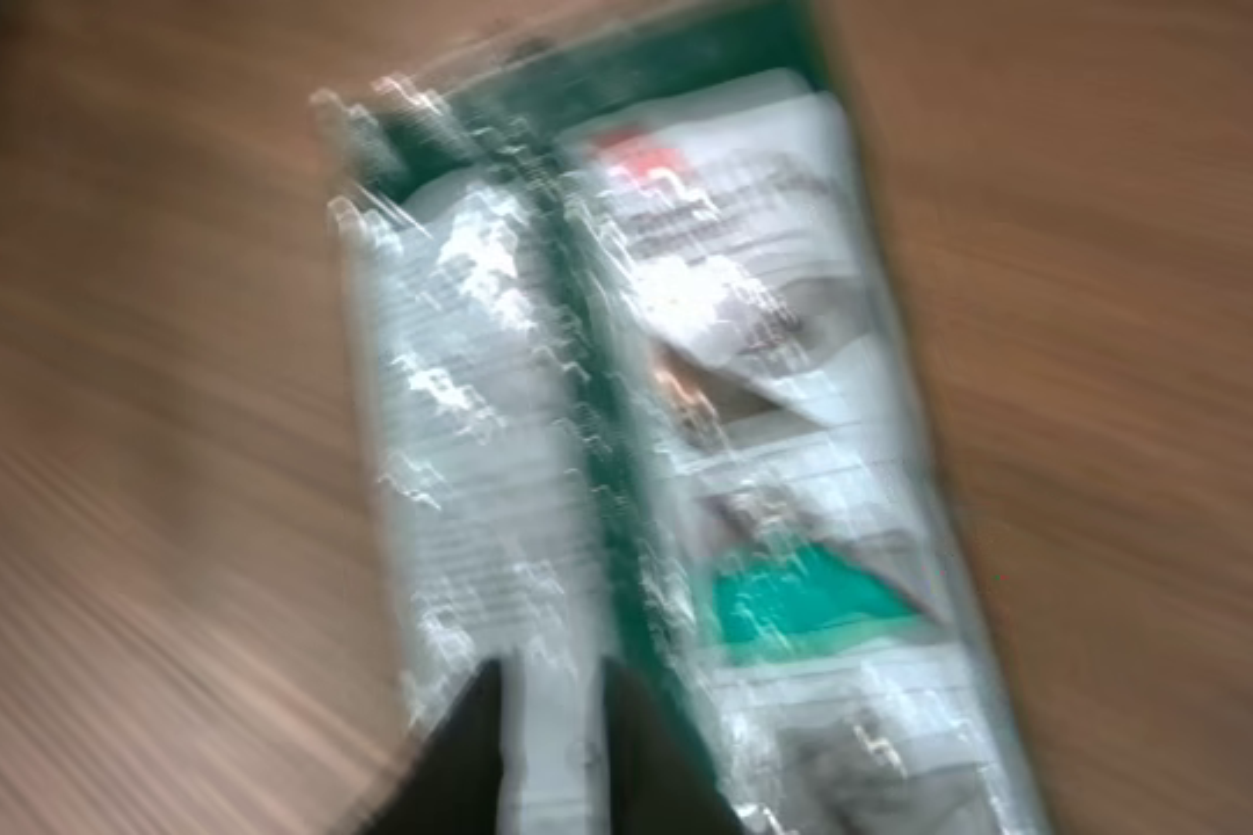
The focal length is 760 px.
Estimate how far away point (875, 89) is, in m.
0.19
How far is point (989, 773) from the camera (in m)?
0.16
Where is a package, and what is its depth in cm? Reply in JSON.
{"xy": [664, 509], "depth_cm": 19.1}
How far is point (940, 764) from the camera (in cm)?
16.2
